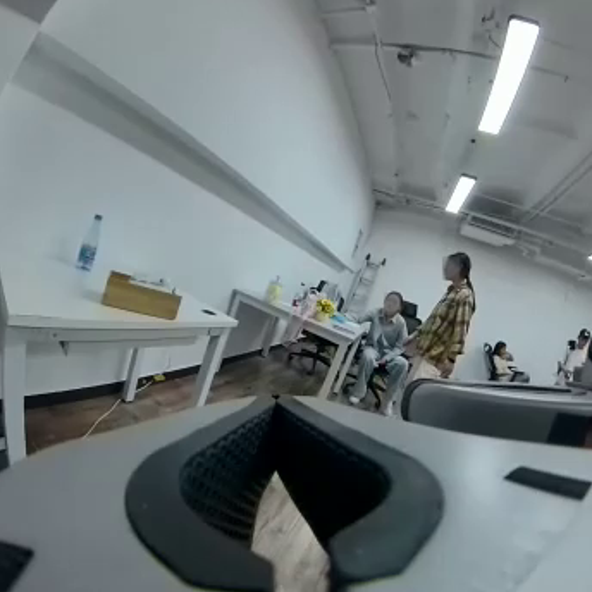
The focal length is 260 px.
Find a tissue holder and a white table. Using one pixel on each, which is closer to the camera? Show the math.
Tissue holder: pixel (141, 295), depth ≈ 68.5 cm
White table: pixel (67, 317), depth ≈ 48.0 cm
Compare the depths: 48.0 < 68.5
Closer to the camera: white table
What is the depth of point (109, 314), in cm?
60.7
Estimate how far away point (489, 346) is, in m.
3.742
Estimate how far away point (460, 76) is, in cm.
172.4
